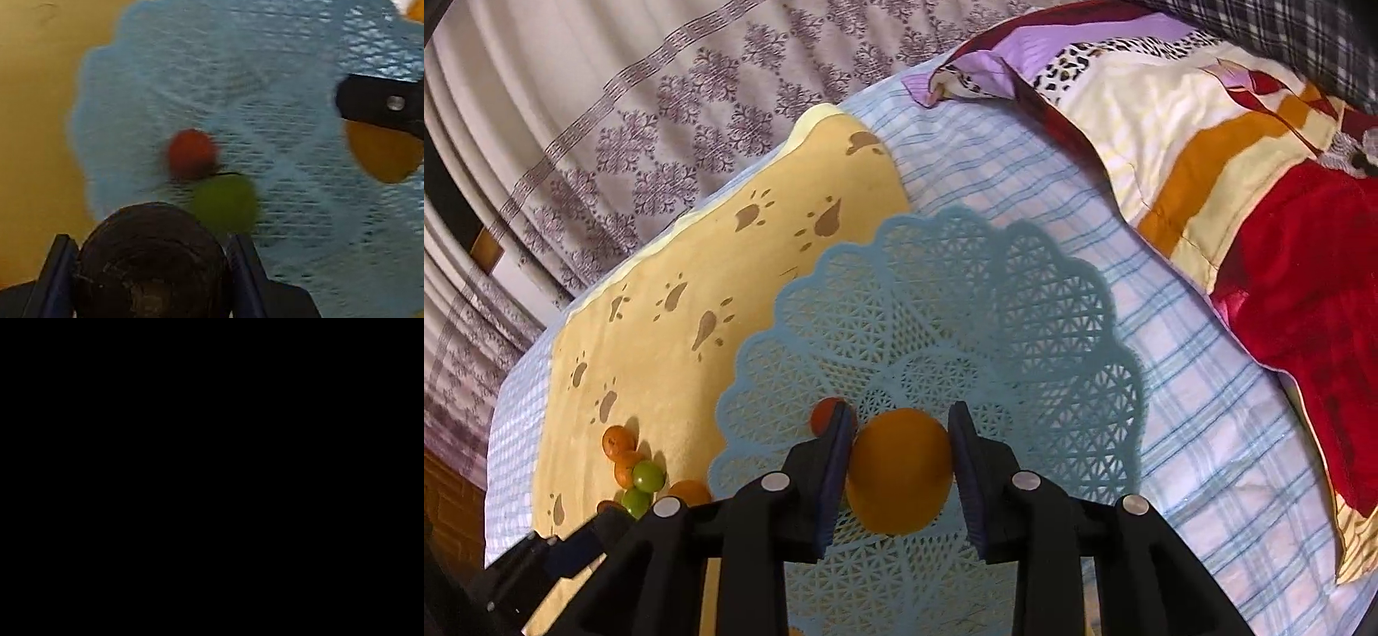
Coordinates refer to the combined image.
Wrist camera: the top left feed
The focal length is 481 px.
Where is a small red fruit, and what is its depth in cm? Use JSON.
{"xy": [190, 153], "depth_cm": 23.6}
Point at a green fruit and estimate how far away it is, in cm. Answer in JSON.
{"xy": [223, 203], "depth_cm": 21.2}
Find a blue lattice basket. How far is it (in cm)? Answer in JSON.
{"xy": [282, 44], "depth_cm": 28.4}
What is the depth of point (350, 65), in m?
0.27
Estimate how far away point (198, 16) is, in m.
0.27
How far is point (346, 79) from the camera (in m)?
0.18
